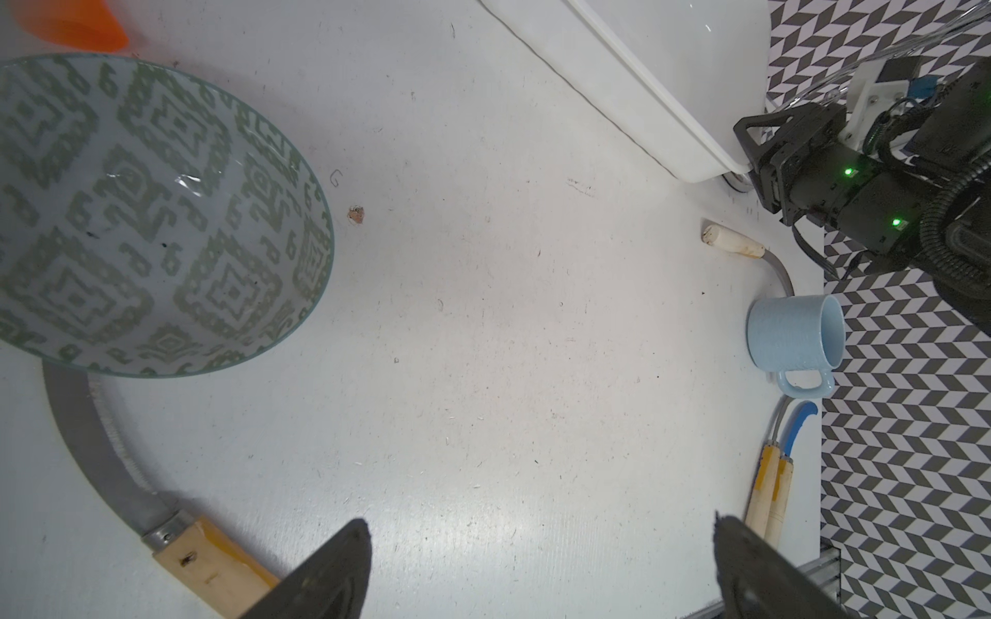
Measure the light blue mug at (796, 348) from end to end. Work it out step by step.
True size ≈ 13.9 cm
Endpoints: (793, 296), (799, 398)
Size in pixels = √((799 - 793)² + (398 - 296)²) = 102 px
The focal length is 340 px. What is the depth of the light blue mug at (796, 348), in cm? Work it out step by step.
Depth = focal length × true size / size in pixels = 340 × 13.9 / 102 = 46.3 cm
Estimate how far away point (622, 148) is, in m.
0.375
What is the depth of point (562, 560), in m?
0.308
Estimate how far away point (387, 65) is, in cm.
24.6
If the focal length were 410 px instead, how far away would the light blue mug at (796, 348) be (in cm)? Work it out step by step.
Depth = focal length × true size / size in pixels = 410 × 13.9 / 102 = 55.9 cm
